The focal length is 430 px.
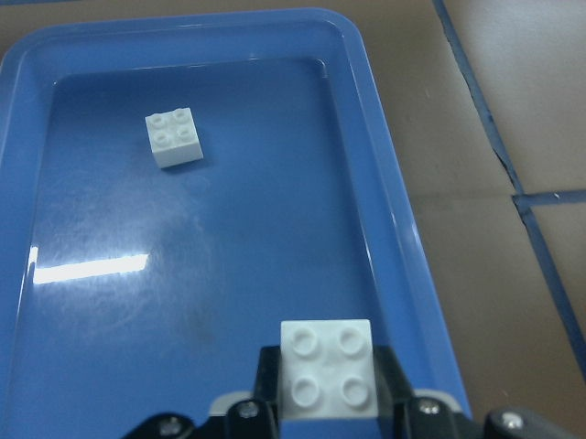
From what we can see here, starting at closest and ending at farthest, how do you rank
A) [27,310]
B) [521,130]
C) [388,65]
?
[27,310]
[521,130]
[388,65]

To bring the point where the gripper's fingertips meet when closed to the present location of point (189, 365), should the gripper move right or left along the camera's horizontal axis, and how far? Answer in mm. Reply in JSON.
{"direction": "left", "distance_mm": 72}

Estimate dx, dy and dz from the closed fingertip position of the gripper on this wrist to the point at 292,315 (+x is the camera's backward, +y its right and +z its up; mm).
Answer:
(-96, -13, 0)

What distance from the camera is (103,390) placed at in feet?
0.771

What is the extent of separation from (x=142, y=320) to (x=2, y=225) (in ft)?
0.350

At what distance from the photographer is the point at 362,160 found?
285mm

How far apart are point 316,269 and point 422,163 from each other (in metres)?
0.115

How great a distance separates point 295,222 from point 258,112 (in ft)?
0.321

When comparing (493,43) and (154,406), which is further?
(493,43)

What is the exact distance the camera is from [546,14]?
39.0 centimetres

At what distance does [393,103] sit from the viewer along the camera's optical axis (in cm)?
33.6

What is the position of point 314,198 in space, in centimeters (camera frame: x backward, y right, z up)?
(-29.3, 1.3, 1.4)

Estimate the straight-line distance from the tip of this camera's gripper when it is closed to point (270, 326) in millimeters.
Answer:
96

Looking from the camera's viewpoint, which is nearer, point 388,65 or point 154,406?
point 154,406

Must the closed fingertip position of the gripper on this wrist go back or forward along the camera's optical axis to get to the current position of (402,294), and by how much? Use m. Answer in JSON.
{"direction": "forward", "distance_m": 0.078}

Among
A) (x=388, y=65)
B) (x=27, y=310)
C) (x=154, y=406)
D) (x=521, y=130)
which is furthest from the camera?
(x=388, y=65)

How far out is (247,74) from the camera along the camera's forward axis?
1.130 feet

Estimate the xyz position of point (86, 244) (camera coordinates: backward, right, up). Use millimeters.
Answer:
(-274, -134, -16)

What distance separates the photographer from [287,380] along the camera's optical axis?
0.142m

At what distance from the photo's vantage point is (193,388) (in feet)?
0.777

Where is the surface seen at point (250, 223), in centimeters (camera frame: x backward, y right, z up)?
(-28.4, -3.0, -0.3)

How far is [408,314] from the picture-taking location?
23.3 centimetres

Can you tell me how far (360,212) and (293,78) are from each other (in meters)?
0.132

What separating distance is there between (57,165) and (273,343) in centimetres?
19.9

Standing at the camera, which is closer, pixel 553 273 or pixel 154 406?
pixel 154 406

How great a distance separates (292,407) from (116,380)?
0.471 ft

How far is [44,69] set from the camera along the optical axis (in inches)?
12.87
